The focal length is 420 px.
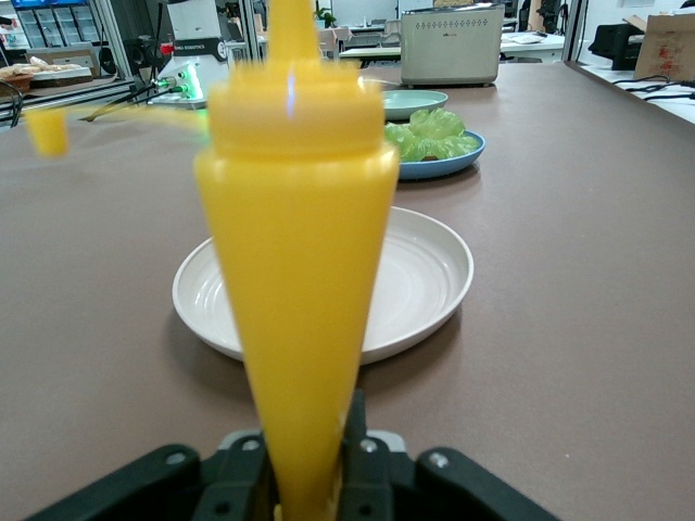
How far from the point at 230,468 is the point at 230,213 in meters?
0.077

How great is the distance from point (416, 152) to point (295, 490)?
16.79 inches

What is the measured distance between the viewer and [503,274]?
1.008 feet

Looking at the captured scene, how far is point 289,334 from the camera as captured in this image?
7.1 centimetres

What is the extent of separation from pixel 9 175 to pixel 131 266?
41.9 cm

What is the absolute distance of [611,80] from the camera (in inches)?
42.04

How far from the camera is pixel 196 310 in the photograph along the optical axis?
25.6cm

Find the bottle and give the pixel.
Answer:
(299, 250)

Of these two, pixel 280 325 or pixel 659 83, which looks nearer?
pixel 280 325

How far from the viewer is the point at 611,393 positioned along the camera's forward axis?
8.16 inches

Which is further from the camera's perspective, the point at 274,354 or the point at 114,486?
the point at 114,486

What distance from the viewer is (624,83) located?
102.8 centimetres

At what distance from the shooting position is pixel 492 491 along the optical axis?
0.318 feet

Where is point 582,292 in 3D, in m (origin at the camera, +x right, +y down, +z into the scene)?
(0.157, 0.020, 0.282)

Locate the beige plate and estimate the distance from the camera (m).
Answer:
[424,282], 0.287 m

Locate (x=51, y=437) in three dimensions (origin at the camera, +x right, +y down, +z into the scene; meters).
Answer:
(-0.145, 0.085, 0.202)

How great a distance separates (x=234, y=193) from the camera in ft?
0.197

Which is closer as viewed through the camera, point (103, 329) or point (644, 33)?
point (103, 329)

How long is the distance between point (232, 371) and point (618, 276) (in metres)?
0.269
